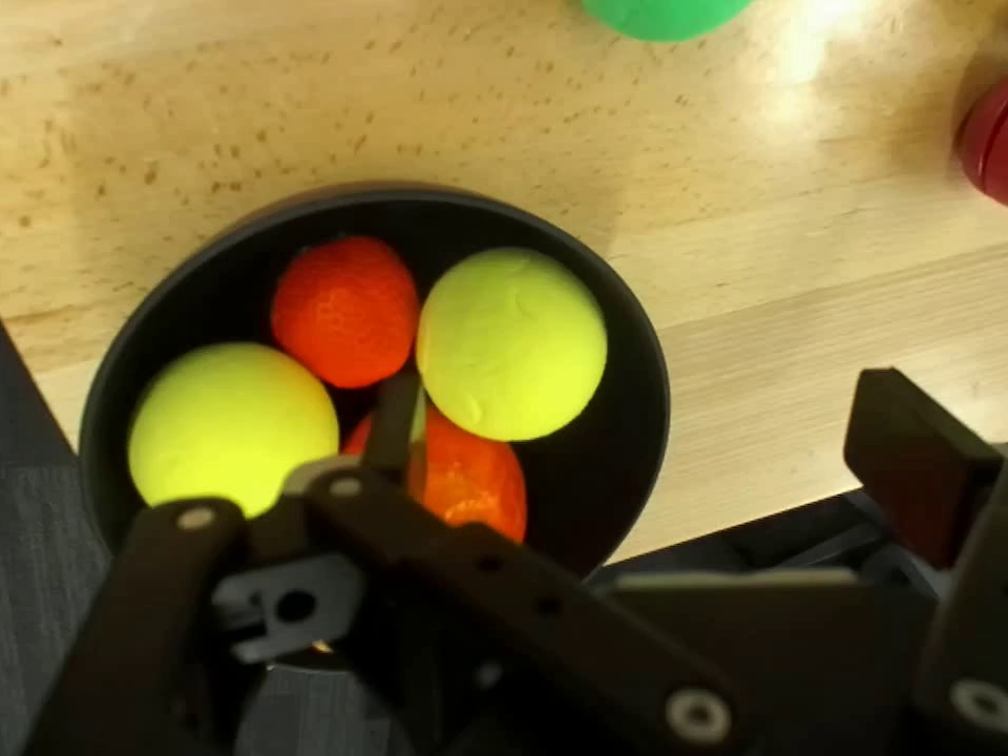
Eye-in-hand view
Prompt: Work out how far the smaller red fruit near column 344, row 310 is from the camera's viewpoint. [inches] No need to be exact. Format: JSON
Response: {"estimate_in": 9}

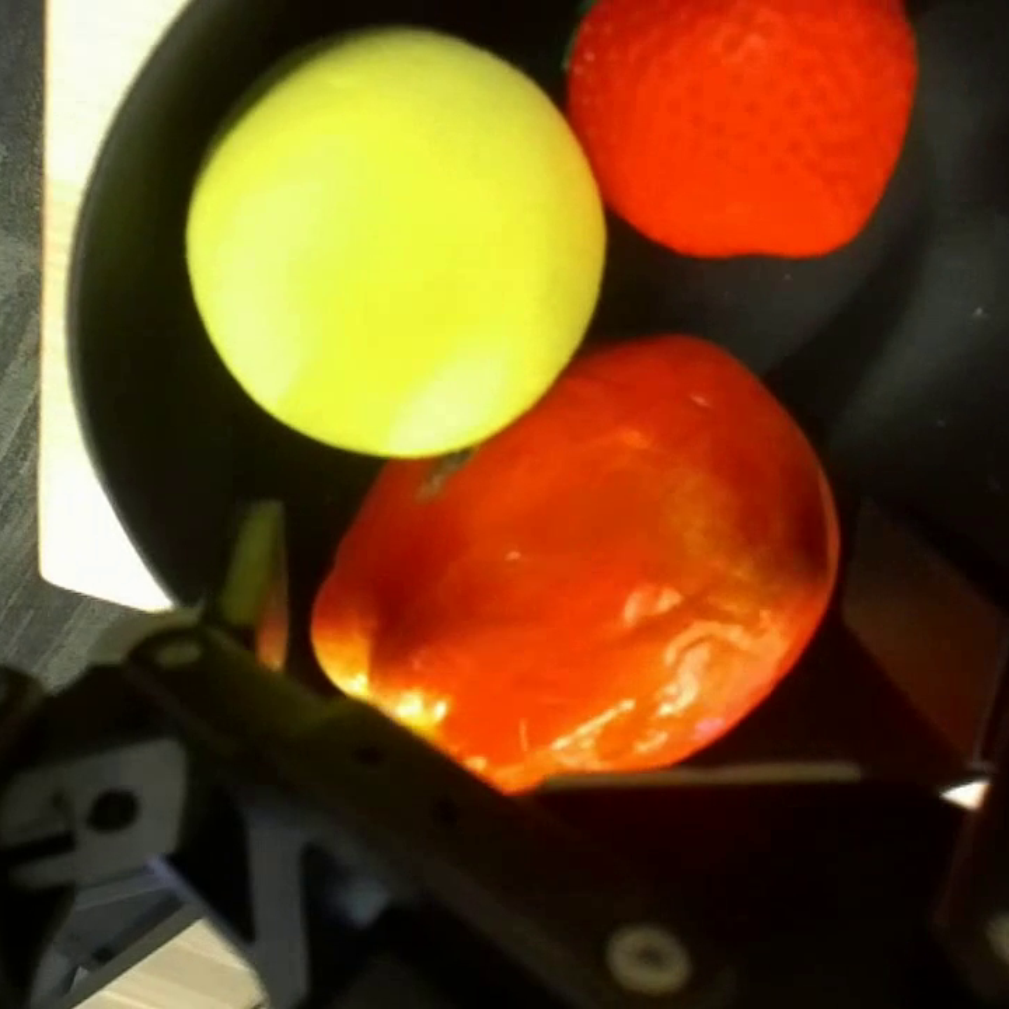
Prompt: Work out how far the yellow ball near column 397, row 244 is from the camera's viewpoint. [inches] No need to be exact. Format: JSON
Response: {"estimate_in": 5}

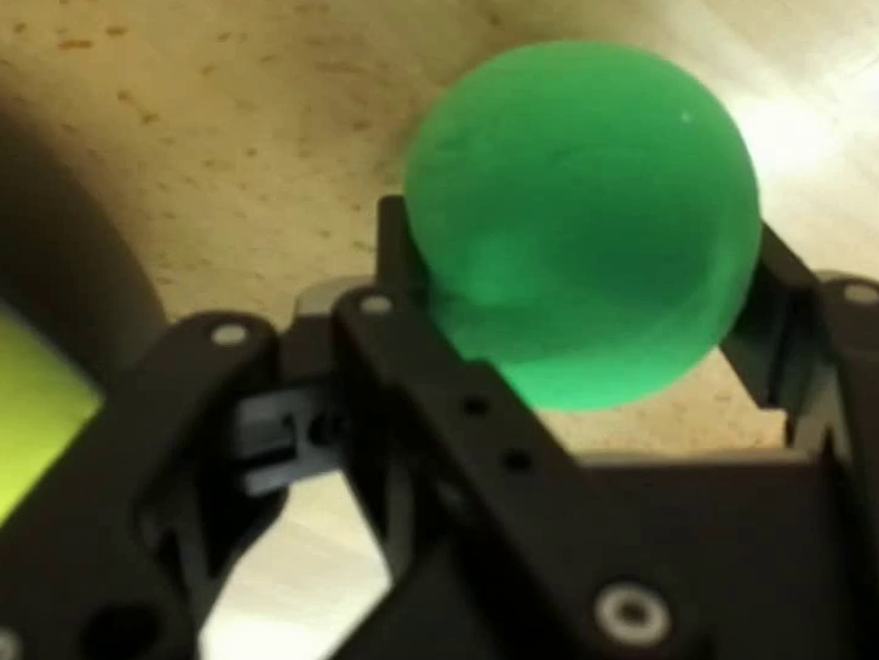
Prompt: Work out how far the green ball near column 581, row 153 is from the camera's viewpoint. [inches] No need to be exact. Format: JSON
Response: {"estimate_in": 5}

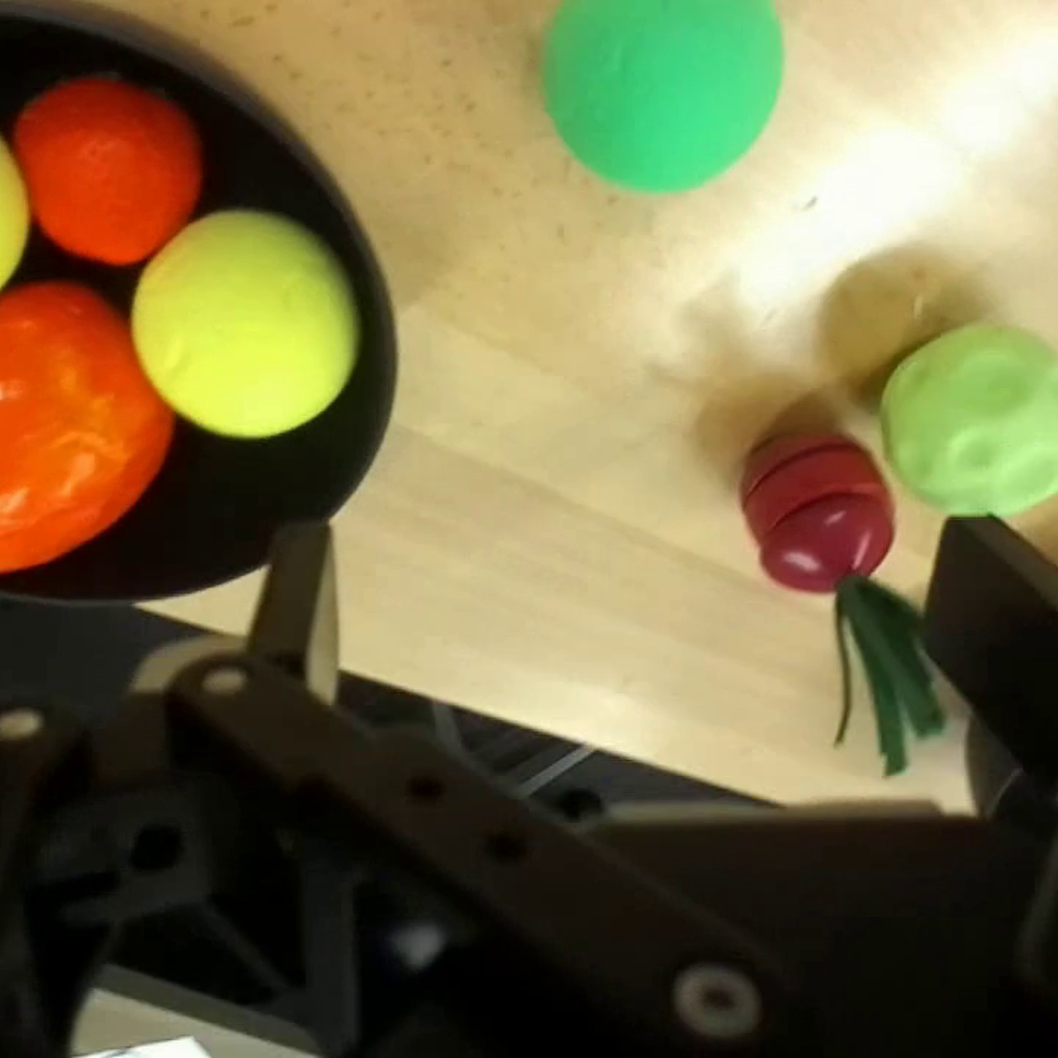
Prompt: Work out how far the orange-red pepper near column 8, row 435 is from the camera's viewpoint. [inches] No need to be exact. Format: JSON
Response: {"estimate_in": 11}

